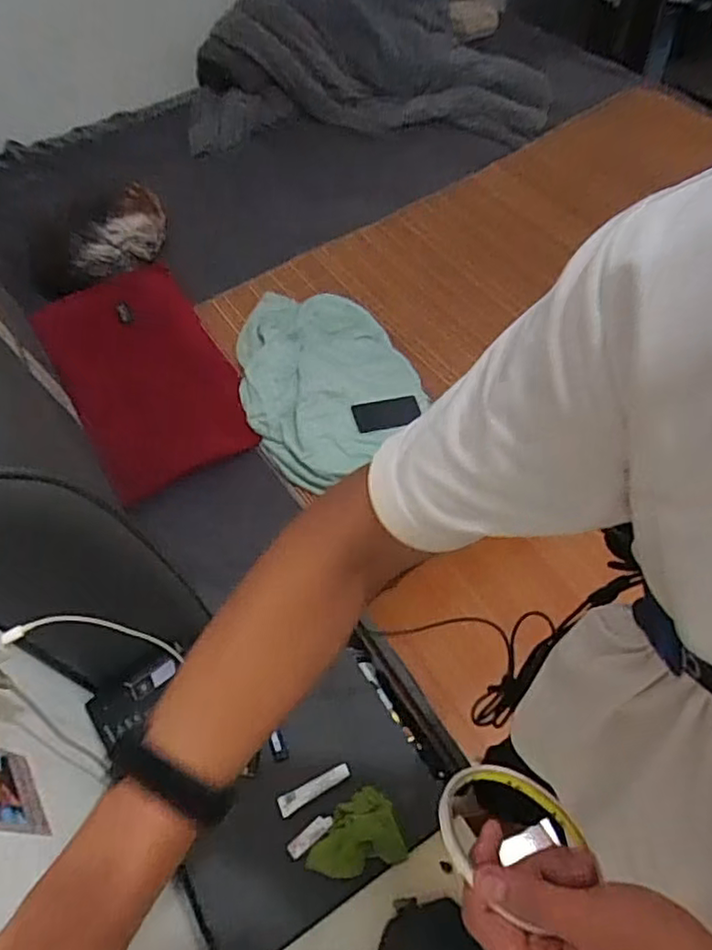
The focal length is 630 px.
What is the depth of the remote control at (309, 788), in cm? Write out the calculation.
Edge pixels: (278, 810), (350, 771)
Real span parallel to the image plane ≈ 13.1 cm
Span in the image = sqrt((350 - 278)^2 + (810 - 771)^2) = 82 px
Depth = focal length * real span / span in the image = 630 * 13.1 / 82 = 100.6 cm
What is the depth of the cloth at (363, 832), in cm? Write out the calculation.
Edge pixels: (305, 865), (403, 833)
Real span parallel to the image plane ≈ 15.8 cm
Span in the image = sqrt((403 - 305)^2 + (865 - 833)^2) = 103 px
Depth = focal length * real span / span in the image = 630 * 15.8 / 103 = 96.6 cm
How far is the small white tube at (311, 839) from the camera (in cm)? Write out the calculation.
Edge pixels: (289, 856), (332, 816)
Real span parallel to the image plane ≈ 9.0 cm
Span in the image = sqrt((332 - 289)^2 + (856 - 816)^2) = 59 px
Depth = focal length * real span / span in the image = 630 * 9.0 / 59 = 96.1 cm
